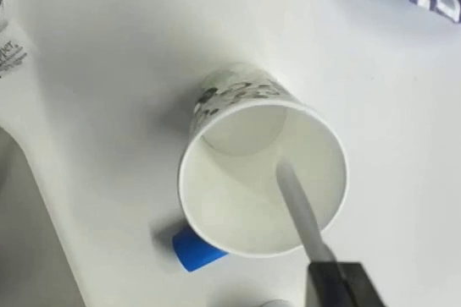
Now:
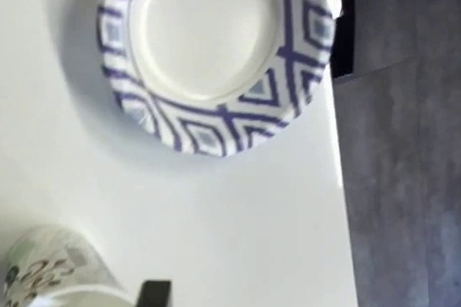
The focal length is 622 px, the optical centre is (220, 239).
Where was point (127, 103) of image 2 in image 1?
out of view
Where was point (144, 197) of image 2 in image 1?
[352, 57]
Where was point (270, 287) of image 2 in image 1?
[451, 199]
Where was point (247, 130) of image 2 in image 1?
out of view
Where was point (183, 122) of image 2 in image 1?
out of view
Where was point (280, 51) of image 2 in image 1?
out of view
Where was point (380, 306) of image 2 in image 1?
out of view
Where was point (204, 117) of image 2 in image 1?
out of view
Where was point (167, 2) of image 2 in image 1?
out of view
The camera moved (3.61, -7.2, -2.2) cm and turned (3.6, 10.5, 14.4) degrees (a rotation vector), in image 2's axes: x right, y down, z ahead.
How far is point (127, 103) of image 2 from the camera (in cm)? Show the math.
Same point in image 1: out of view, so can't triangulate
Depth ≈ 37.4 cm
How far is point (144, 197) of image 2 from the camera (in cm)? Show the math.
Same point in image 1: (352, 57)
Lens distortion: small
With the camera's turn undone = (352, 57) rotated by (-3.6, -10.5, -14.4) degrees = (193, 89)
Disparity in y = 89 - 197 = -108 px
Pixels from centre = 89 - 239 = -150 px
Depth = (focal length × move down - pixels from centre × move ahead) / disparity = (622 × (-7.2) - (-150) × (-2.2)) / (-108) = (-4478.4 - 330) / (-108) = -4808.4 / (-108) = 44.5 cm
